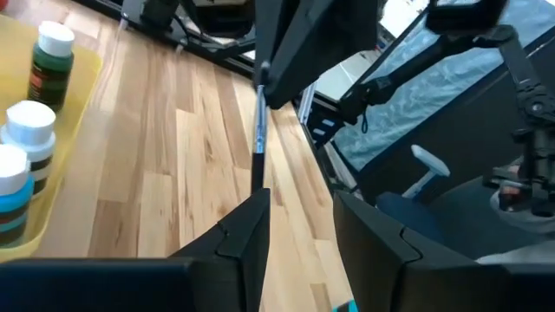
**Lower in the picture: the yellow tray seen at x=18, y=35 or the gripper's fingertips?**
In the picture, the gripper's fingertips appear lower than the yellow tray seen at x=18, y=35.

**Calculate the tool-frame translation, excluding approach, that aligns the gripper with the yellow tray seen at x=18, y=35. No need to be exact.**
Move 292 millimetres to the left and 78 millimetres up.

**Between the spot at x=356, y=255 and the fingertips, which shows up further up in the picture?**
The fingertips are further up in the picture.

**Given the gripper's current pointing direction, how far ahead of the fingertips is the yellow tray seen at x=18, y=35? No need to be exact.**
About 230 millimetres, forward only.

